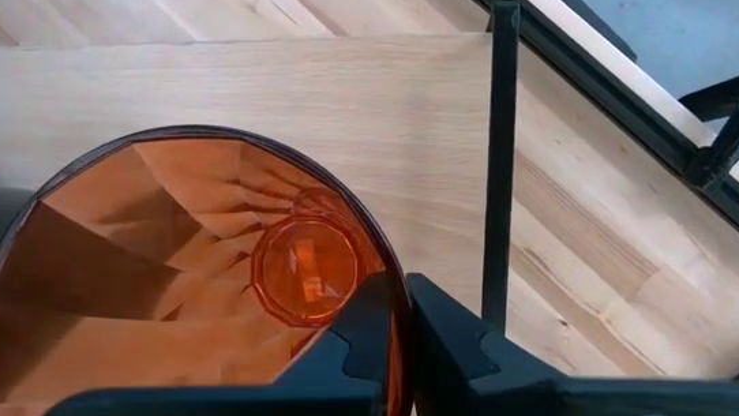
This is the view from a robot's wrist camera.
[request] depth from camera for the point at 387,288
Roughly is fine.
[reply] 95 millimetres
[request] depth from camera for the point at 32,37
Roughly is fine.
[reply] 439 millimetres
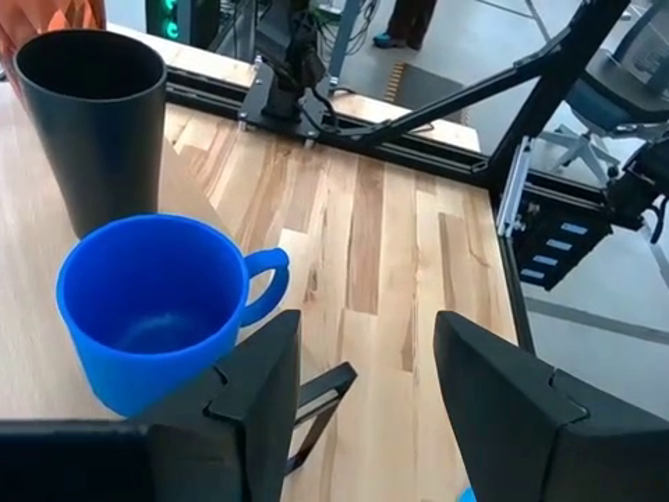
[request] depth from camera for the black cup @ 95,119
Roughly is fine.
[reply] 239 millimetres
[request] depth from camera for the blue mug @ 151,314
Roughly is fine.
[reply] 278 millimetres
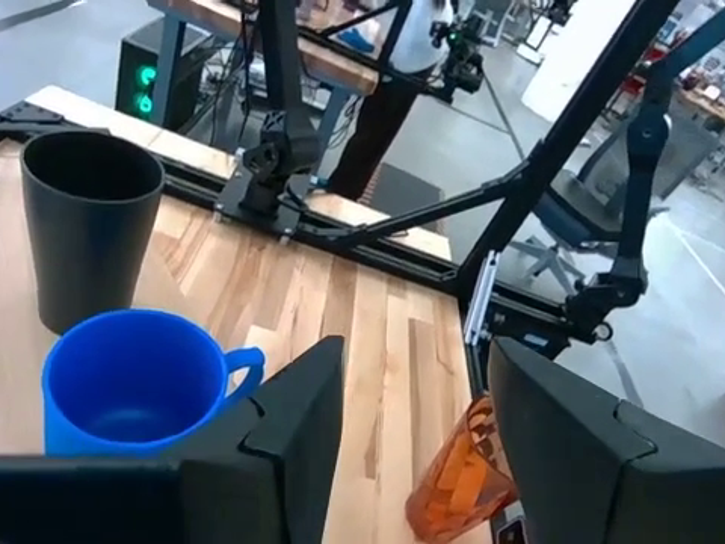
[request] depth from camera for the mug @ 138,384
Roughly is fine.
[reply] 302 millimetres
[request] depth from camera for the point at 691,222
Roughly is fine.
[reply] 4964 millimetres
